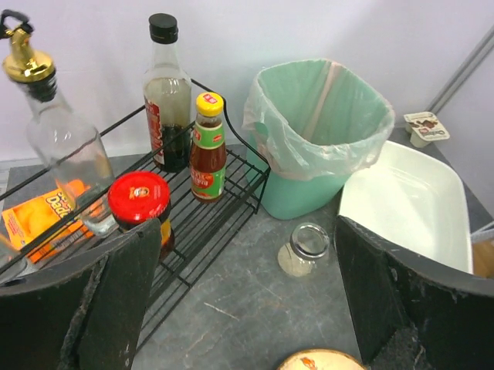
How much reach is still needed along the approach axis to get level with the sauce bottle seen at 208,153?
Options: 43.1 cm | 175.4 cm | 21.4 cm | 87.0 cm
=> 21.4 cm
How much reach is still needed along the approach axis to get level with the red-lidded jar seen at 140,194?
Options: 27.2 cm | 12.7 cm
=> 12.7 cm
L/R offset to the red-lidded jar seen at 140,194 from the tips?
Options: right by 12.0 cm | left by 12.0 cm
=> left by 12.0 cm
Please report the left/right offset of the sauce bottle seen at 208,153 from the gripper.
Options: left by 5.4 cm | right by 5.4 cm
=> left by 5.4 cm
